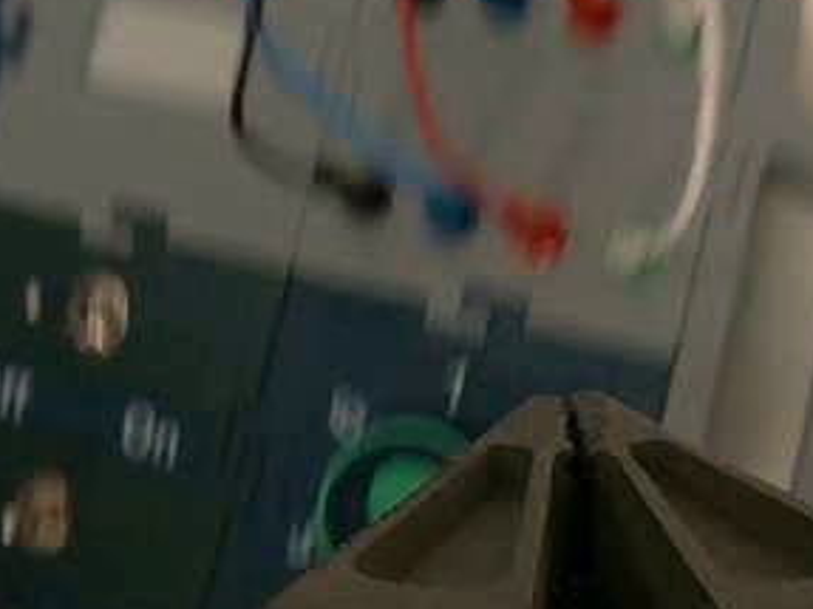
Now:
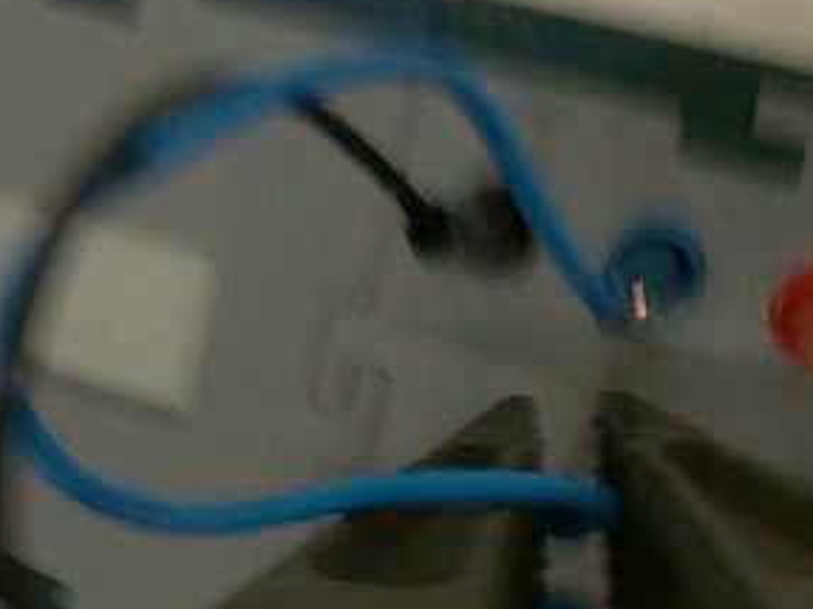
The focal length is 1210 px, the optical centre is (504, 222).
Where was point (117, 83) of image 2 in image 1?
out of view
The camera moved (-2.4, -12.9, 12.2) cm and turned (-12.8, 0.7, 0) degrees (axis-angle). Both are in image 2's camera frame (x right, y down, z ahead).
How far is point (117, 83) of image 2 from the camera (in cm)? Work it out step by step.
Same point in image 1: out of view, so can't triangulate
Estimated depth ~ 18.1 cm
